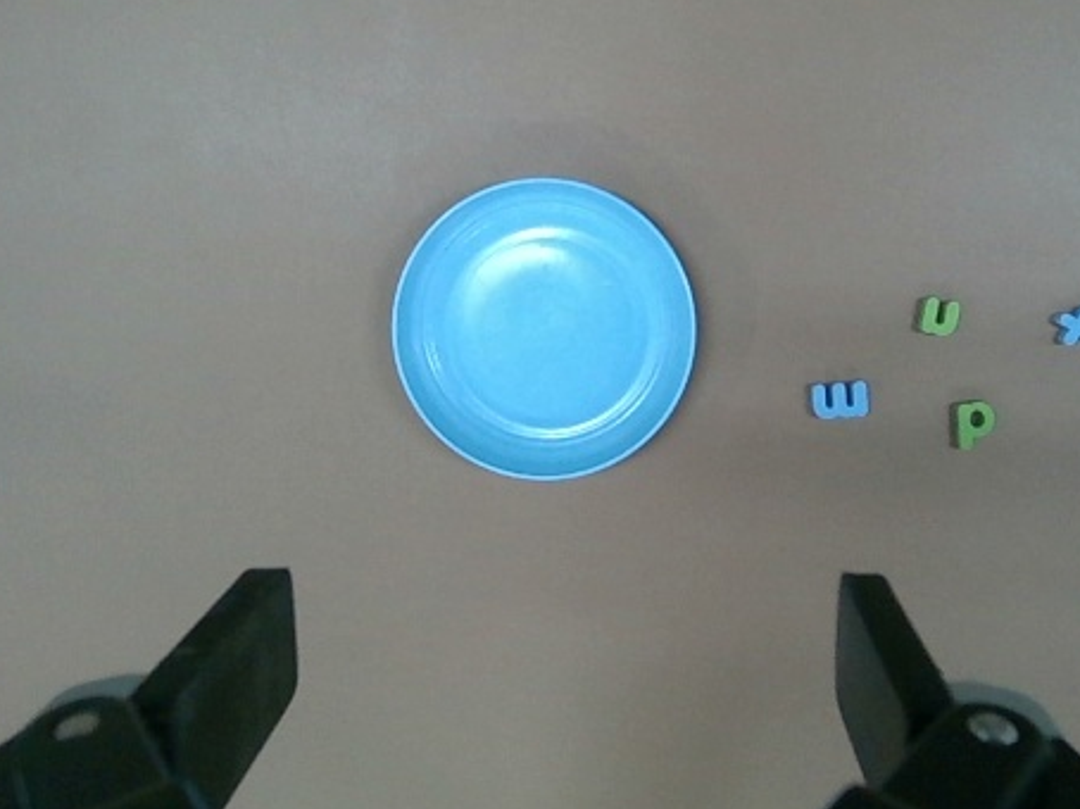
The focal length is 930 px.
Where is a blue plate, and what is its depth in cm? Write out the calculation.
Position in the image: (545, 303)
Endpoints: (393, 329), (695, 329)
Size in the image = 695 - 393 = 302 px
Real size ≈ 19.9 cm
Distance = focal length × real size / size in the image = 930 × 19.9 / 302 = 61.3 cm
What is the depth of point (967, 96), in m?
0.615
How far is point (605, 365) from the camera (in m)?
0.624
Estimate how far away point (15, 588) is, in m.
0.647
